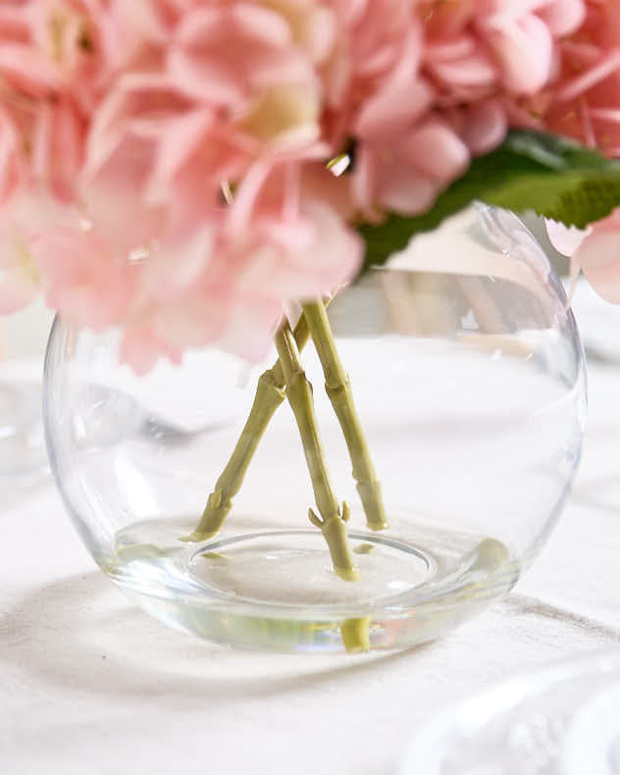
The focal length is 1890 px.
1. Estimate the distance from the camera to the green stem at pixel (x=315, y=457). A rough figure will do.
56 cm
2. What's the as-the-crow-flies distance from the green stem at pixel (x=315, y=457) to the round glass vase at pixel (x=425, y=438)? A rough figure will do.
3 cm
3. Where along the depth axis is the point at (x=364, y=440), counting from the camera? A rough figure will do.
56 cm
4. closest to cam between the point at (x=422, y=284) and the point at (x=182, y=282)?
The point at (x=182, y=282)
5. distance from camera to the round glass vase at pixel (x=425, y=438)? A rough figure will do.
56 cm
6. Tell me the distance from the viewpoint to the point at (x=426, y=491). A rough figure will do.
55 cm
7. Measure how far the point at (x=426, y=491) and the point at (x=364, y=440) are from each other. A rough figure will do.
2 cm
